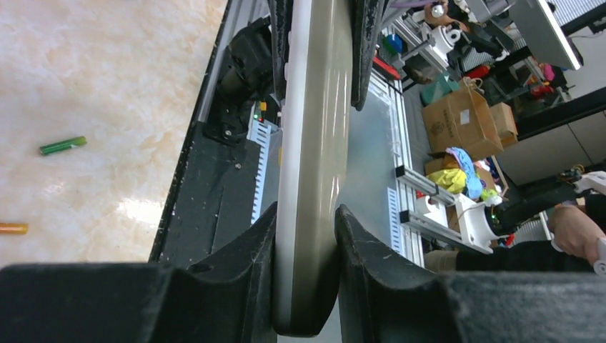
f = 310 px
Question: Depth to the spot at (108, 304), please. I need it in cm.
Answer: 3.1 centimetres

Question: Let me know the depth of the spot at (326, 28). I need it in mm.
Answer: 95 millimetres

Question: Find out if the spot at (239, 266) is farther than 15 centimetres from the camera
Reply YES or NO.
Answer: NO

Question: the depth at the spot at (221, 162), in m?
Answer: 0.471 metres

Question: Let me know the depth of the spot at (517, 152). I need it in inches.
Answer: 156.9 inches

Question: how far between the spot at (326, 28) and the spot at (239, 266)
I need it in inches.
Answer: 2.9 inches

